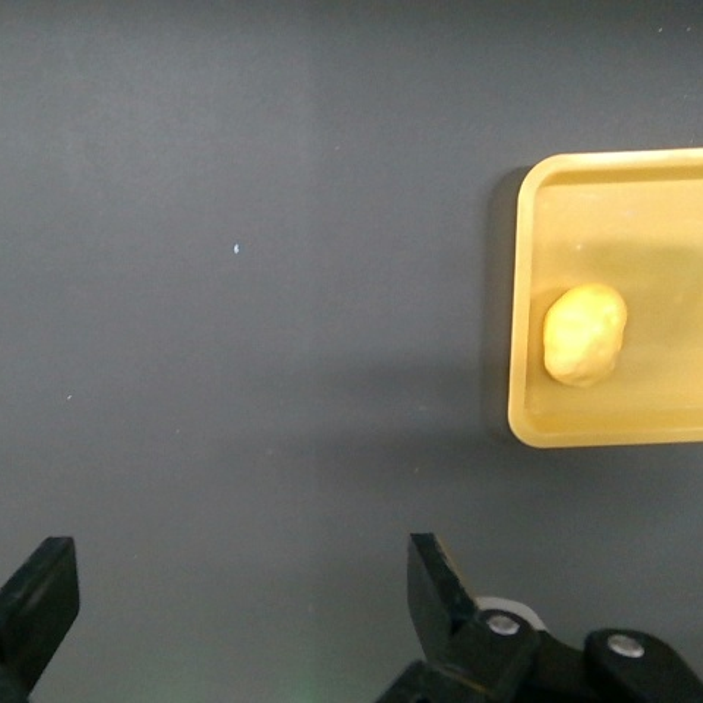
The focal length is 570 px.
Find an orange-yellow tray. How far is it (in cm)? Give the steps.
Position in the image: (645, 223)
Endpoints: (626, 153), (626, 443)
Span in pixels = 443 - 153 = 290 px
Actual span ≈ 26.2 cm
Depth = focal length * actual span / span in pixels = 570 * 26.2 / 290 = 51.5 cm
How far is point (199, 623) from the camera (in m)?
0.613
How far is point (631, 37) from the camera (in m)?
0.480
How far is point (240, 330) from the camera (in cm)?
53.9
